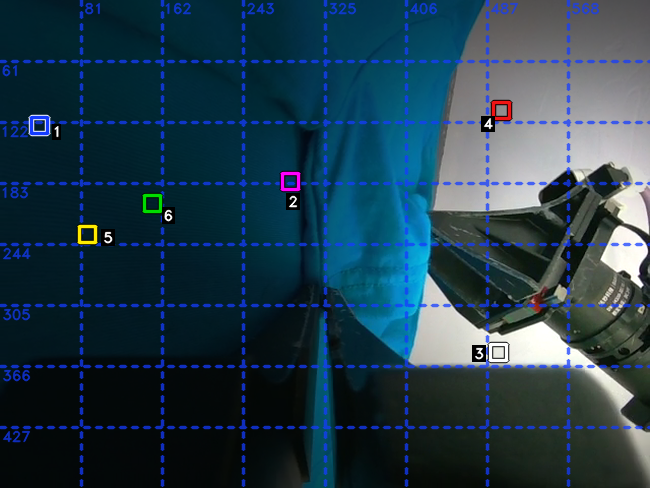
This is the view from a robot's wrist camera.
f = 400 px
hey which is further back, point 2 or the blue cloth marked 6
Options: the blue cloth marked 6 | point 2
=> point 2
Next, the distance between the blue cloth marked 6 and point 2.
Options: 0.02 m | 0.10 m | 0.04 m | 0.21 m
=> 0.04 m
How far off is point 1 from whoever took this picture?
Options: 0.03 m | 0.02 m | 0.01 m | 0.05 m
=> 0.05 m
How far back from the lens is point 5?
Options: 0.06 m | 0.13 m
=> 0.06 m
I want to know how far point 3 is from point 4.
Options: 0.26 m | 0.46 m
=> 0.26 m
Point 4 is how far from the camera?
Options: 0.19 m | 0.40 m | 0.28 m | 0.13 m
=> 0.40 m
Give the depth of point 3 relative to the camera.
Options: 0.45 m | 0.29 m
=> 0.45 m
